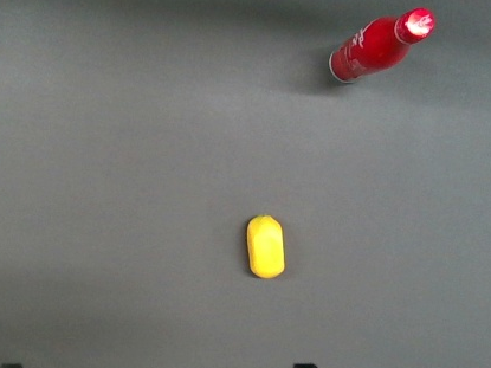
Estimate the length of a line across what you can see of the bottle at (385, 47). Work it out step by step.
Real span ≈ 4.9 cm
Edges: (369, 25), (397, 63)
Span in the image = √((397 - 369)² + (63 - 25)²) = 47 px
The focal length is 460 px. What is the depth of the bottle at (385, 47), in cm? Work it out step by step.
Depth = focal length × real span / span in the image = 460 × 4.9 / 47 = 48.0 cm
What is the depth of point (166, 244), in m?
0.615
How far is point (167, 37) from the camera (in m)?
0.581
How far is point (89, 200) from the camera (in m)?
0.608
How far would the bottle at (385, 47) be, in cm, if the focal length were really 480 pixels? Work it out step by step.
Depth = focal length × real span / span in the image = 480 × 4.9 / 47 = 50.0 cm
